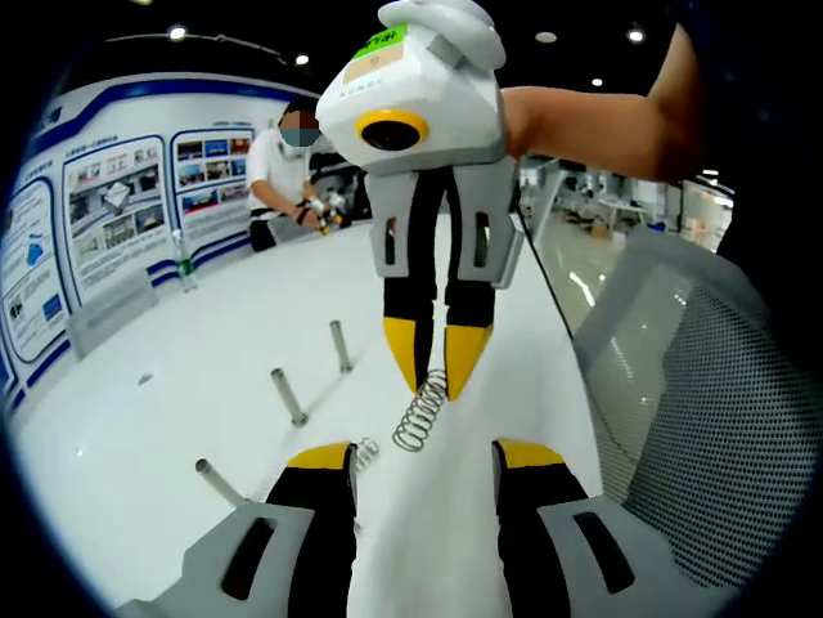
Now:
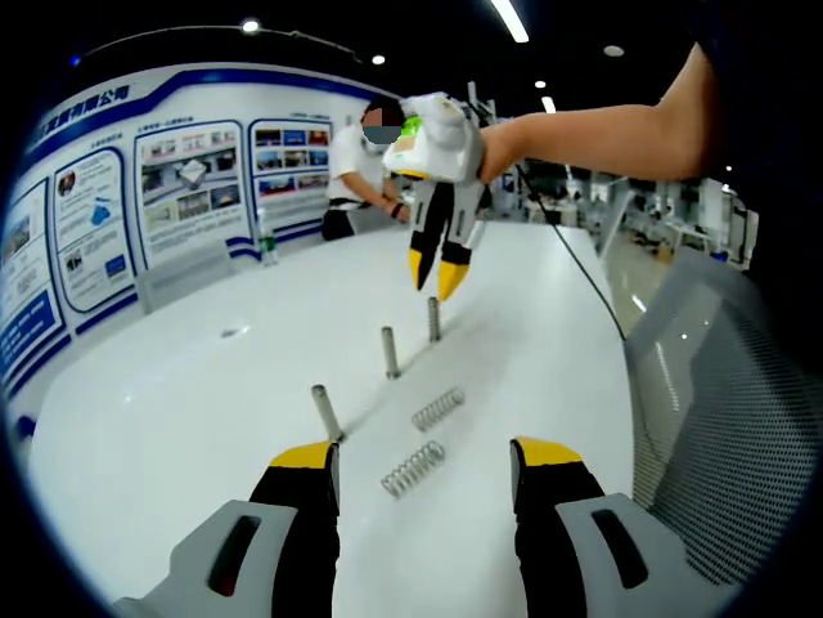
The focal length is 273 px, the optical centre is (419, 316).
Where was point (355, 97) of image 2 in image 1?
[277, 100]
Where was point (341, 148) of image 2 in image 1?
[255, 156]
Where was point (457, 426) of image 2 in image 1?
[375, 485]
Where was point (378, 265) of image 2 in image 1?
[294, 278]
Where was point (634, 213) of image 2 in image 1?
[565, 193]
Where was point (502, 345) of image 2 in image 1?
hidden
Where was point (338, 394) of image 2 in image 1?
[243, 451]
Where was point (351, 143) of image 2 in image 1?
[266, 149]
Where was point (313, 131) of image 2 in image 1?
[234, 140]
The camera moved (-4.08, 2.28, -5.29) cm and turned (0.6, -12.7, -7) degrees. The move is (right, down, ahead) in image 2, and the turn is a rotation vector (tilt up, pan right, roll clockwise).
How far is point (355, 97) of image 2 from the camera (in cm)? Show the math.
In image 1: (277, 100)
Lens distortion: too large to triangulate
Depth: about 218.4 cm
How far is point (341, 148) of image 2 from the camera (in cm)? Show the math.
In image 1: (255, 156)
Lens distortion: too large to triangulate
Depth: about 121.9 cm
